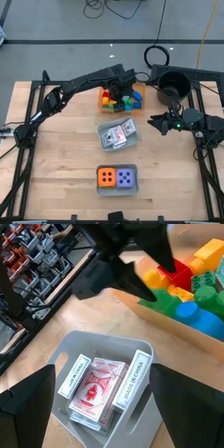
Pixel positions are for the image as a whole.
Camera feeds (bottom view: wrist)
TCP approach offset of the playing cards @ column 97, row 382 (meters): 0.162
